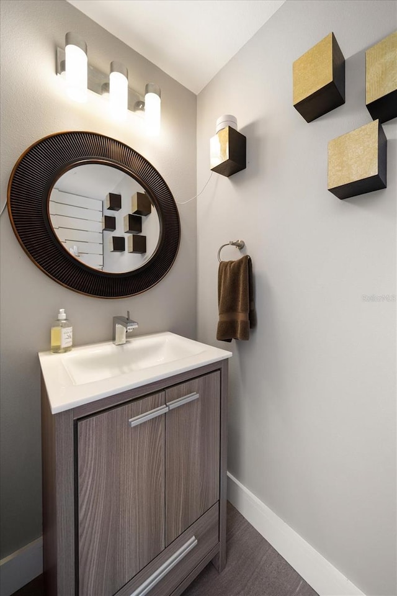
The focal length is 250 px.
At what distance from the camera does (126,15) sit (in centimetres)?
117

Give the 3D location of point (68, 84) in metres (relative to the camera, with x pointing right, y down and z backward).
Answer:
(-0.55, -0.91, -1.05)

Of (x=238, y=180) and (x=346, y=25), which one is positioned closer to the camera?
(x=346, y=25)

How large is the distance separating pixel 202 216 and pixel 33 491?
5.36ft

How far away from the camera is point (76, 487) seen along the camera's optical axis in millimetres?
682

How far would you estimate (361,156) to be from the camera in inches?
30.4

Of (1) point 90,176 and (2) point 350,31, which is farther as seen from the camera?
(1) point 90,176

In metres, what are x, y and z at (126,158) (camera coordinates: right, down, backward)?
(-0.37, -0.73, -1.28)

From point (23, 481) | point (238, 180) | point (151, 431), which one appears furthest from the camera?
point (238, 180)

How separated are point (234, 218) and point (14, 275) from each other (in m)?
1.08

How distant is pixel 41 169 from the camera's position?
1039 millimetres

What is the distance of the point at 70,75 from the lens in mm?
1030

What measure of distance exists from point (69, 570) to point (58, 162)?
4.65ft

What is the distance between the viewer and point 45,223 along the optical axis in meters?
1.05

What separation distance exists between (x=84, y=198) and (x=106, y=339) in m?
0.69

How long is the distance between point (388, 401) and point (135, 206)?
1380mm

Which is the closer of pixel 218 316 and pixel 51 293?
pixel 51 293

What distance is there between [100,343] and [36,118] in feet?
3.33

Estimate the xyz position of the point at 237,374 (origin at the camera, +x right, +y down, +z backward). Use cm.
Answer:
(22, 42, -138)

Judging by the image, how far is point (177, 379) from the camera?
89 cm

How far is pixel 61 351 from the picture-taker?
1066 millimetres

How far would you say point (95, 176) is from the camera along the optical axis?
1190 millimetres

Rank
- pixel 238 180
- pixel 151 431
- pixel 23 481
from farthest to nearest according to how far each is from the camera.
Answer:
1. pixel 238 180
2. pixel 23 481
3. pixel 151 431
